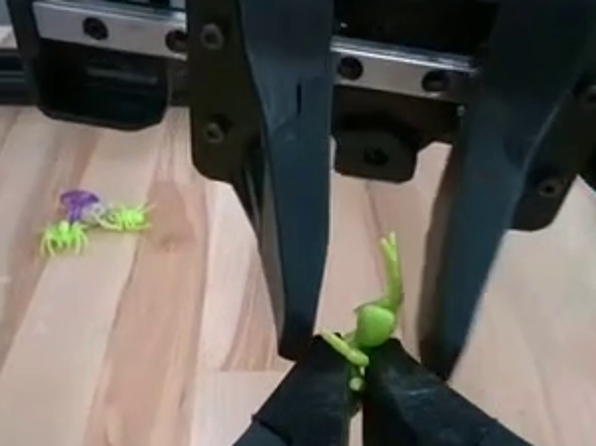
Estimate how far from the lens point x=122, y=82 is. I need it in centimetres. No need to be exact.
18
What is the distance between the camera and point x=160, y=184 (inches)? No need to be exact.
17
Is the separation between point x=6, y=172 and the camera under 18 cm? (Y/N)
N
